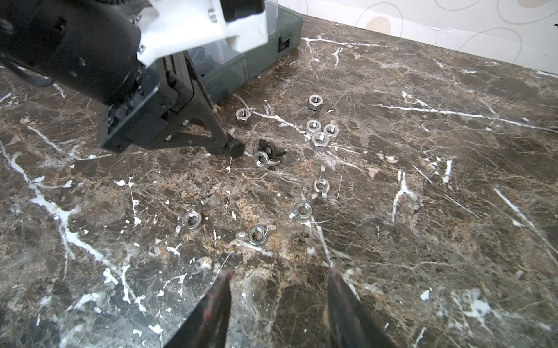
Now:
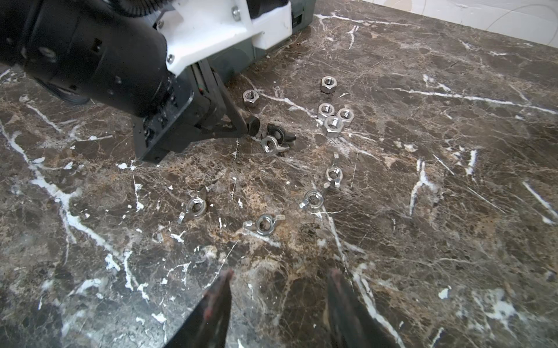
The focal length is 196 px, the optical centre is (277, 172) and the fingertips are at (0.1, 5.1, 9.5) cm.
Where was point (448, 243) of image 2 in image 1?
[428, 247]
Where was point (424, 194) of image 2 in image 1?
[405, 202]
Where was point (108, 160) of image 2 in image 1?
[107, 178]
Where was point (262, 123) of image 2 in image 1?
[253, 139]
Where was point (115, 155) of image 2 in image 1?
[113, 173]
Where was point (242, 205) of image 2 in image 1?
[236, 217]
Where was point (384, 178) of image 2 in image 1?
[368, 188]
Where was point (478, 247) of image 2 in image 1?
[456, 250]
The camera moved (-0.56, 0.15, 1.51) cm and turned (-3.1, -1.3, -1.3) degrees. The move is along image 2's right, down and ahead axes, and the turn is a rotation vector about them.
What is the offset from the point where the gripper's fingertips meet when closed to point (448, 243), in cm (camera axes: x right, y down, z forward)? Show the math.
In image 1: (428, 247)
Lens distortion: small
Corrected for the turn = (428, 247) rotated by (3.1, 1.3, 1.3) degrees = (431, 240)
Parallax in x = 431 - 448 = -17 px
Pixels from centre = 431 - 277 = 154 px
Depth = (focal length * move right - pixels from centre * move ahead) / parallax = (196 * (-0.56) - 154 * 1.51) / (-17) = (-109.76 - 232.54) / (-17) = -342.3 / (-17) = 20.1 cm
Right of the camera: about 17.5 cm
Down from the camera: about 6.8 cm
From the fingertips = (right, down, depth) - fingertips = (17.5, 6.8, 20.1) - (0.1, 5.1, 9.5) = (17.4, 1.7, 10.6) cm
Between the fingers? no
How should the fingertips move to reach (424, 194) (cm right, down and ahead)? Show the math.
In image 1: (405, 202)
Lens distortion: small
Corrected for the turn = (405, 202) rotated by (3.1, 1.3, 1.3) degrees = (410, 195)
Parallax in x = 410 - 424 = -14 px
Pixels from centre = 410 - 277 = 133 px
Depth = (focal length * move right - pixels from centre * move ahead) / parallax = (196 * (-0.56) - 133 * 1.51) / (-14) = (-109.76 - 200.83) / (-14) = -310.59 / (-14) = 22.2 cm
Right of the camera: about 16.7 cm
Down from the camera: about 2.3 cm
From the fingertips = (right, down, depth) - fingertips = (16.7, 2.3, 22.2) - (0.1, 5.1, 9.5) = (16.6, -2.8, 12.7) cm
Between the fingers? no
